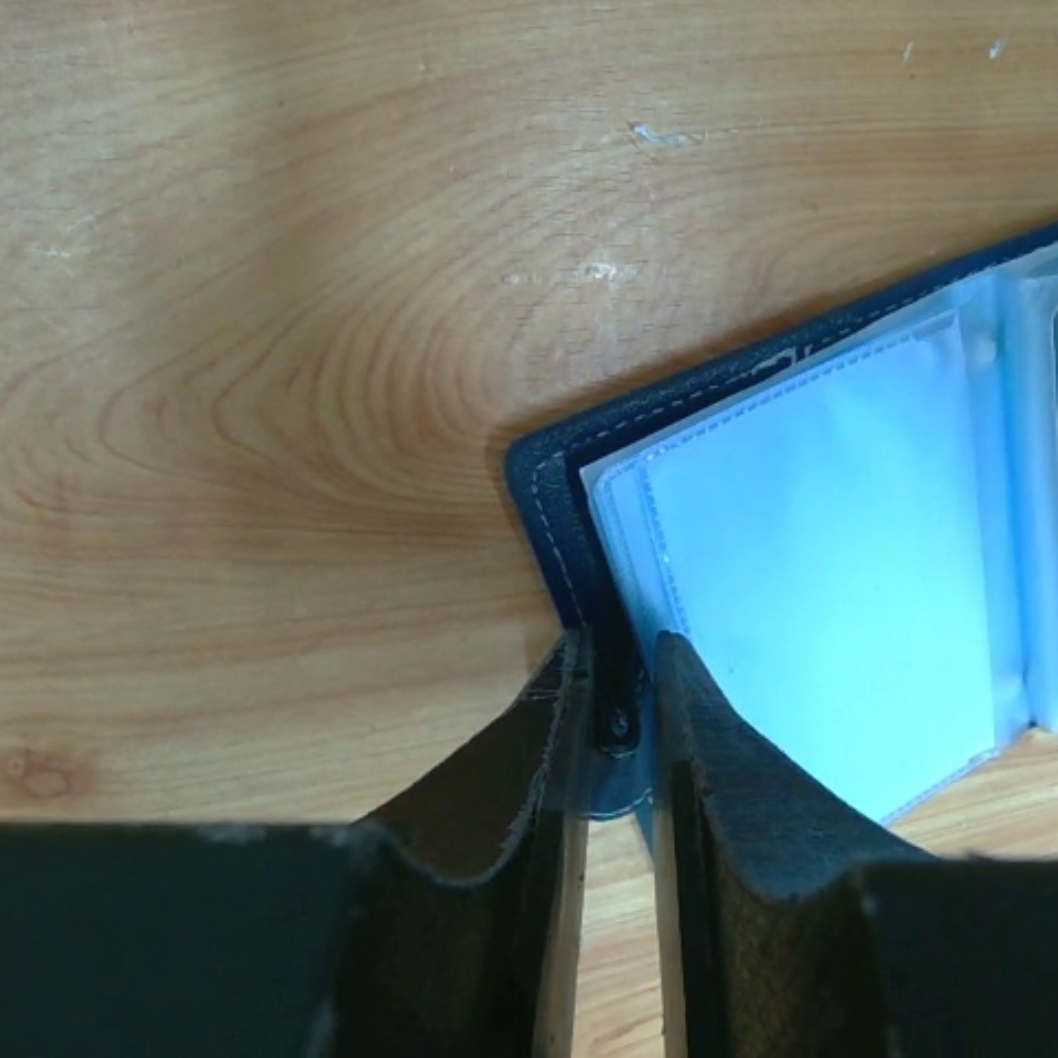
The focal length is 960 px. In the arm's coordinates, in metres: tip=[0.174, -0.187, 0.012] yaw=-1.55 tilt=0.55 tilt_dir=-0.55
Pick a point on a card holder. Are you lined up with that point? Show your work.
Card holder: at (869, 501)
Where the gripper would land: (603, 620)
Error right in the image ≈ 0.042 m
Error up in the image ≈ 0.019 m
Image right, in the arm's axes = (cos(yaw), sin(yaw)) = (cos(-1.55), sin(-1.55)) = (0.021, -1.000)
Image up, in the arm's axes = (-sin(yaw), cos(yaw)) = (1.000, 0.021)
Move = error right · image right + error up · image up = 0.042 · (0.021, -1.000) + 0.019 · (1.000, 0.021) = (0.020, -0.042) m
Goal = tip + move = (0.174, -0.187) + (0.020, -0.042) = (0.194, -0.229) m
Distance to move = √(0.020² + (-0.042)²) = 0.047 m
Lined up (within 0.02 m)? 0.047 ≥ 0.02, so no
